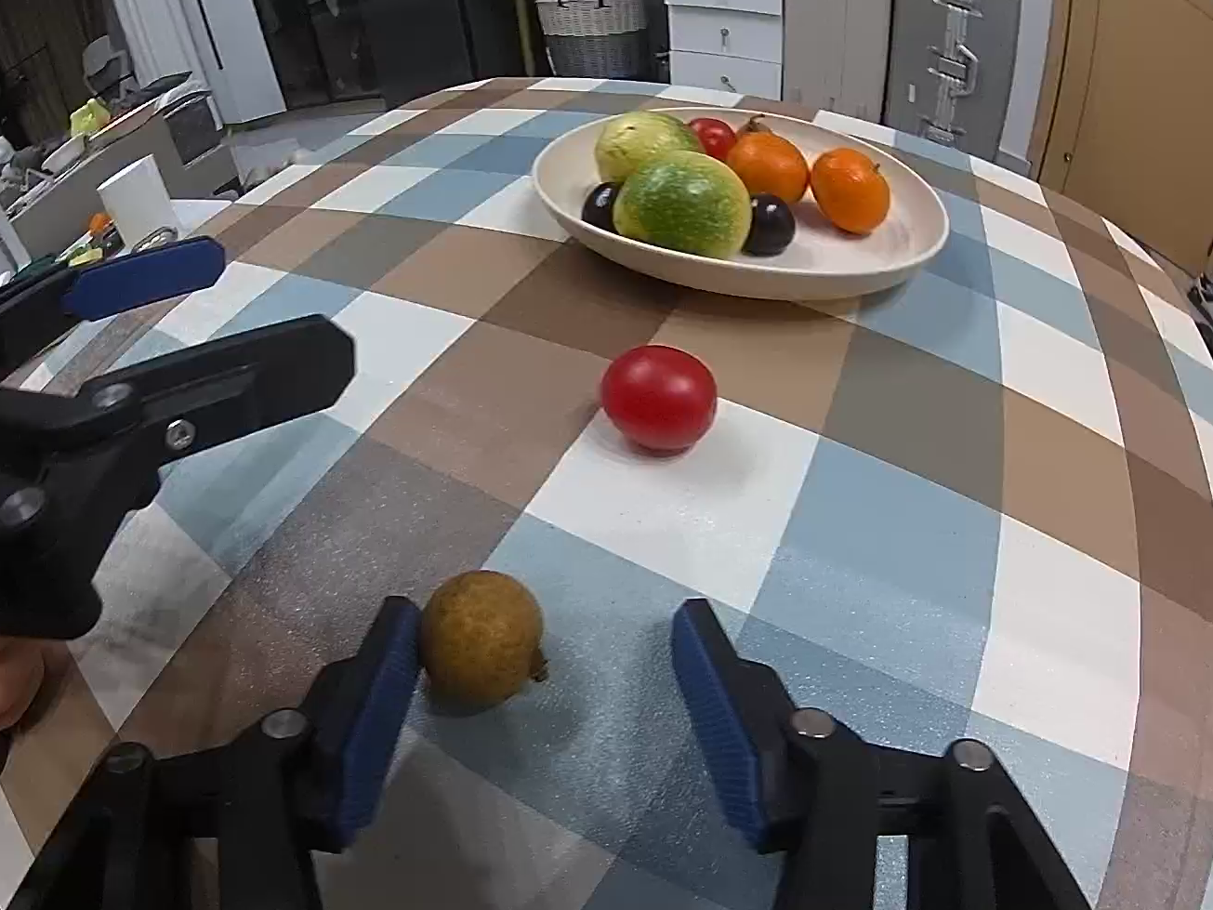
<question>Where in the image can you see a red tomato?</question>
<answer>(659, 398)</answer>
